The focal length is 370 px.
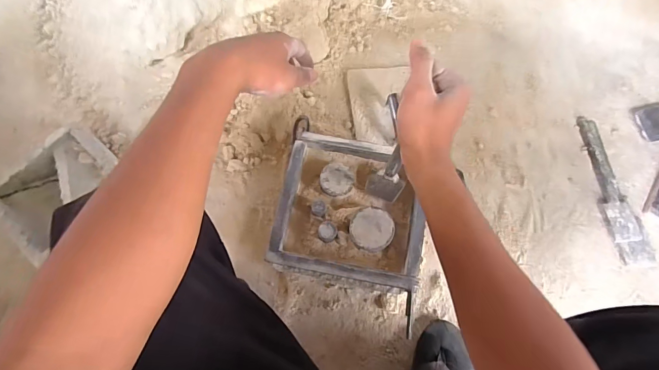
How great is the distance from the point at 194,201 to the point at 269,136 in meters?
0.507

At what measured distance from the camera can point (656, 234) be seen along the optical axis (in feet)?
2.377

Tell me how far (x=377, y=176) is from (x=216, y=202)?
1.159 ft

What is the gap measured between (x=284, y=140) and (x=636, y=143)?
76.3cm

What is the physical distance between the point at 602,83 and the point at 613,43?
0.112 metres

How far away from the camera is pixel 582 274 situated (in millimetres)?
706

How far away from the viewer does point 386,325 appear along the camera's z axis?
671 mm

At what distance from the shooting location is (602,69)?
0.838 meters

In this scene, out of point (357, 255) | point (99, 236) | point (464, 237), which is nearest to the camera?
point (99, 236)

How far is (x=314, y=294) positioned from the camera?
0.695 metres

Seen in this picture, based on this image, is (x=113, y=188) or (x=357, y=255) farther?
(x=357, y=255)

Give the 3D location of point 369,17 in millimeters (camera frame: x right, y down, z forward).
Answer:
(96, -404, 880)

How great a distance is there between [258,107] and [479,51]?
0.531m

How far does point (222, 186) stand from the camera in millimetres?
747

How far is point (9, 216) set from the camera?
0.639 meters

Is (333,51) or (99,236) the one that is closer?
(99,236)

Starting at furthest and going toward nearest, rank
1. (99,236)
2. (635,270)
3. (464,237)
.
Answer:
1. (635,270)
2. (464,237)
3. (99,236)

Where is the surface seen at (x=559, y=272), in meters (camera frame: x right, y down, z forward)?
(0.447, 0.170, 0.709)

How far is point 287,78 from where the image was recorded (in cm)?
36.2

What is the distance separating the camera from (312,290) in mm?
697

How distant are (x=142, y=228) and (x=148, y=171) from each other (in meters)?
0.042

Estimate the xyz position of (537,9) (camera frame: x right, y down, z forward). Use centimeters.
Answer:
(50.6, -42.6, 87.7)

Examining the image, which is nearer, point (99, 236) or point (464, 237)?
point (99, 236)
